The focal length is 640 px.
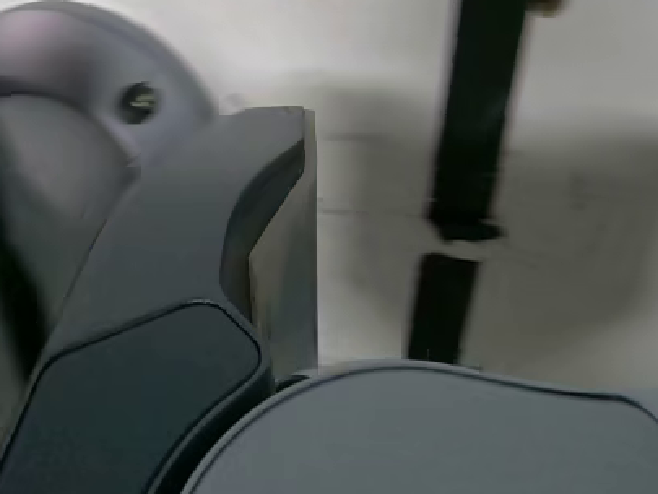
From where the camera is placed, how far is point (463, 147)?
0.185 meters

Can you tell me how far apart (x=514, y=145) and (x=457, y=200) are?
0.95 inches

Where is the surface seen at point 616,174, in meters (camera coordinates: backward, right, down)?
(-0.182, 0.081, -0.021)

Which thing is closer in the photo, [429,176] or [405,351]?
[429,176]

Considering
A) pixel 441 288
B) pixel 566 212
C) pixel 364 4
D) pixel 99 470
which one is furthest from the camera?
pixel 441 288

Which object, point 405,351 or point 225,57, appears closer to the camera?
point 225,57

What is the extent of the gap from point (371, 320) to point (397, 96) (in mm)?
83

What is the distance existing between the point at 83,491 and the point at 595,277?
0.178 meters

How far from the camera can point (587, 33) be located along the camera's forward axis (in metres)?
0.163

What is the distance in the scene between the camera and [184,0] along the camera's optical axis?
0.175 m

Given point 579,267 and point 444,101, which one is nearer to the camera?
point 444,101

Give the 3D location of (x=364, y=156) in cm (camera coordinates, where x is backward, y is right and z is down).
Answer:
(-19.2, 1.1, -2.8)

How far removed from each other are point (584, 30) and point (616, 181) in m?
0.045

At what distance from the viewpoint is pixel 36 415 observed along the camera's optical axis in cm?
6.5

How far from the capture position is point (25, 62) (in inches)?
6.75

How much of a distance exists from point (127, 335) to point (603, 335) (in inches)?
7.15

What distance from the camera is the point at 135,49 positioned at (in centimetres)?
17.7

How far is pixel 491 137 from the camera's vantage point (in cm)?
18.2

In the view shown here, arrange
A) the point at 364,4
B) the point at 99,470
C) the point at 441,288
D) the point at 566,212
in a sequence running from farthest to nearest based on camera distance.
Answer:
the point at 441,288 > the point at 566,212 > the point at 364,4 > the point at 99,470

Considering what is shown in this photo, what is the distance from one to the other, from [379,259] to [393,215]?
18 millimetres

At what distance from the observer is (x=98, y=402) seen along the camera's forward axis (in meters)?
0.065

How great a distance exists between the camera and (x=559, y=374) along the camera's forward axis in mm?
225

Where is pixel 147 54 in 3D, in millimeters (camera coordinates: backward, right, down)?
(-178, -53, -56)
